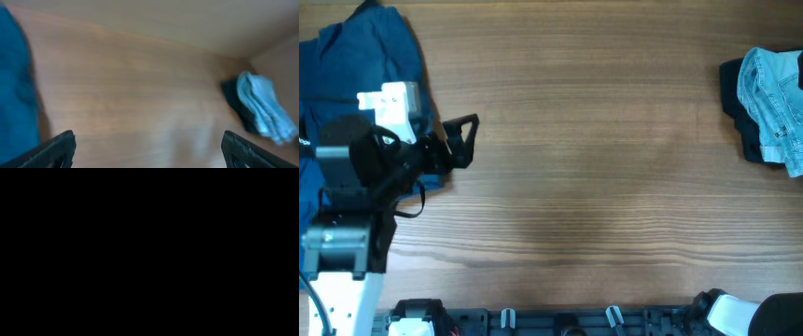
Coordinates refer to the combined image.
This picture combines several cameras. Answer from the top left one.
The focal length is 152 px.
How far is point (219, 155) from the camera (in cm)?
47.6
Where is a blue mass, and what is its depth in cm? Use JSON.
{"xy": [16, 93], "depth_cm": 27.8}
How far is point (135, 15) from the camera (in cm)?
52.8
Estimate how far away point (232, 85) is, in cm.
65.1
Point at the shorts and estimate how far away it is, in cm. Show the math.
Position in the image: (262, 108)
Edge pixels: (246, 71), (283, 142)
Size in the image = sqrt((283 - 246)**2 + (142 - 71)**2) = 80 px
Actual size ~ 31.3 cm
Depth = focal length * actual size / size in the image = 152 * 31.3 / 80 = 59.5 cm
